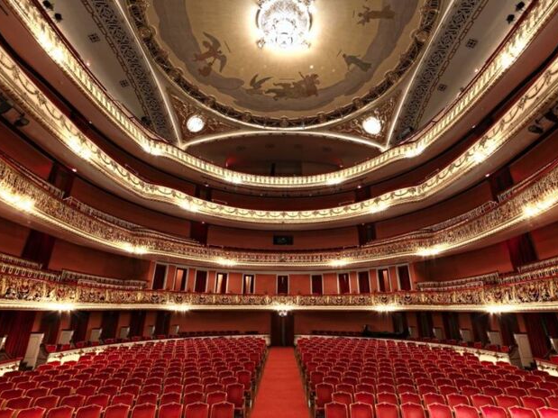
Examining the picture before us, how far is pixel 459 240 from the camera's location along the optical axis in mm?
12464

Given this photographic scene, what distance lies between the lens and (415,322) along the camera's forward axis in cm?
1527

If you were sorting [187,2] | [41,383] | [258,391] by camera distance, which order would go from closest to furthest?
[41,383] → [258,391] → [187,2]

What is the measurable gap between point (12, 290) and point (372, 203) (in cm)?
1576

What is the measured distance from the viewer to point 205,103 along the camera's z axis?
19111 mm

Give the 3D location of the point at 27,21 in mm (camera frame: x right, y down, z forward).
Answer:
(-7611, -5708, 9565)

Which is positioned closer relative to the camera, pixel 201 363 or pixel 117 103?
pixel 201 363

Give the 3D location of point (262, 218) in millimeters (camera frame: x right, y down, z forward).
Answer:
(-984, 609, 19479)

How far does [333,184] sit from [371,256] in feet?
19.6

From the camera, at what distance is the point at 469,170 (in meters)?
12.4

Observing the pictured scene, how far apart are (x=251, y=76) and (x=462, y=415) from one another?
58.6ft

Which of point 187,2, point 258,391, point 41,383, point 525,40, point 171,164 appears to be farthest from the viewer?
point 171,164

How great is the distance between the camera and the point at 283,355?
13.9 meters

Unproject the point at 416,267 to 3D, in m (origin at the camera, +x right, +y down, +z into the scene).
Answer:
(7.35, 3.09, 15.84)

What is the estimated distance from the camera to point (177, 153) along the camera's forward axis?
1760 cm

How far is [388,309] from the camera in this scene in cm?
1433

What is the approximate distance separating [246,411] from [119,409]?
7.81 ft

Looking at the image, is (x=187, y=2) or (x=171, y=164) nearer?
(x=187, y=2)

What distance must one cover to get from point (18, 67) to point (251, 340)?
12.7 meters

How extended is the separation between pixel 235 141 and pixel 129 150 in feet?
23.6

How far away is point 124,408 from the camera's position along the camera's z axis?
447cm

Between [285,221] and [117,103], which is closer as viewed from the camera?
[117,103]

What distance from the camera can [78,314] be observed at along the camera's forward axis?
12806 mm
